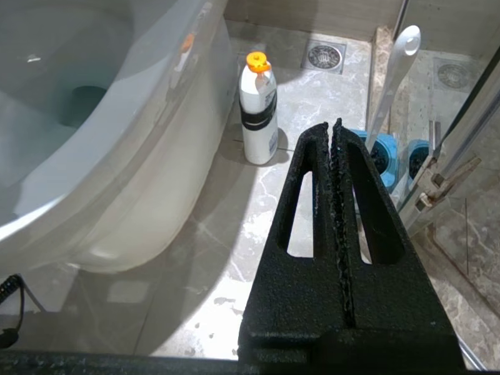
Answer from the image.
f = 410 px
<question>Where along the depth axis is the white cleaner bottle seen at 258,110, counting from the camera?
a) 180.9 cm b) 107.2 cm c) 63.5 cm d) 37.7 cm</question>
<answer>c) 63.5 cm</answer>
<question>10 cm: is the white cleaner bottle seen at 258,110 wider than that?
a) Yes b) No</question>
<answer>b) No</answer>
